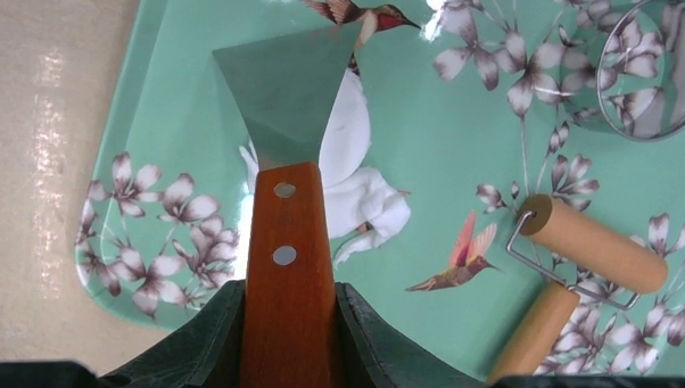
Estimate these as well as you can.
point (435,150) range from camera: 31.6 cm
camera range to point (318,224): 14.2 cm
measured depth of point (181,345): 8.9 cm
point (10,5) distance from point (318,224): 22.4 cm
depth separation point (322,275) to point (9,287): 15.4 cm
